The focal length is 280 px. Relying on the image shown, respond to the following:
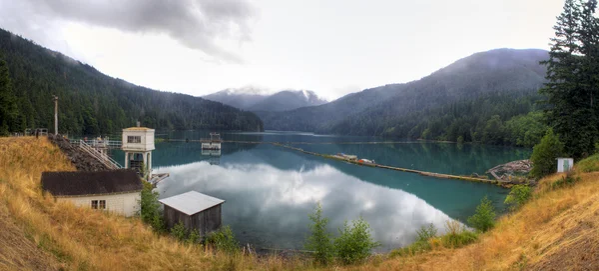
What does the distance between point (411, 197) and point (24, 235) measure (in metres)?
33.1

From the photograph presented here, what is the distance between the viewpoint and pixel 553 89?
25281 mm

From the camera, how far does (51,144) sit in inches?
933

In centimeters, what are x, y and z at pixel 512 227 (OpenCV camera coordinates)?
(805, 347, 1073)

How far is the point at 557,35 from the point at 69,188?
39.7m

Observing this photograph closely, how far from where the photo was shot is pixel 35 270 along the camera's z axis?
565cm

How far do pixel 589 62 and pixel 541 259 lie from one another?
2743cm

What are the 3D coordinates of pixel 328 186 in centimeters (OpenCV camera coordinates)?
(399, 690, 3850)

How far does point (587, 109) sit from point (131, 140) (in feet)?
146

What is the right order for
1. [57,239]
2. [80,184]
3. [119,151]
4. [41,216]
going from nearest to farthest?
1. [57,239]
2. [41,216]
3. [80,184]
4. [119,151]

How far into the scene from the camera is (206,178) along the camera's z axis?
40219mm

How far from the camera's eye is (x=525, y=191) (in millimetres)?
17547

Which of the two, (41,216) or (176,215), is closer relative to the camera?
(41,216)

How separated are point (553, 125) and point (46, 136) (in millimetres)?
45079

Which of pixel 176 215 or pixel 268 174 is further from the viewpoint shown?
pixel 268 174

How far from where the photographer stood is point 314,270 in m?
9.75

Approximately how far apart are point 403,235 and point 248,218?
482 inches

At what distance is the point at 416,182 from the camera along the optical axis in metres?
41.7

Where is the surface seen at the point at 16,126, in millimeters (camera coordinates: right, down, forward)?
(-47349, -1503, 47531)

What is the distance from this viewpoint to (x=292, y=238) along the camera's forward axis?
19.9 metres

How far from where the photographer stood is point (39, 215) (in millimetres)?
10289

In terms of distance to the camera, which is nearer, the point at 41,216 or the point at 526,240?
the point at 526,240

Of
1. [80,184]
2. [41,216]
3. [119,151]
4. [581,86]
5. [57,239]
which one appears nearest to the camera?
[57,239]
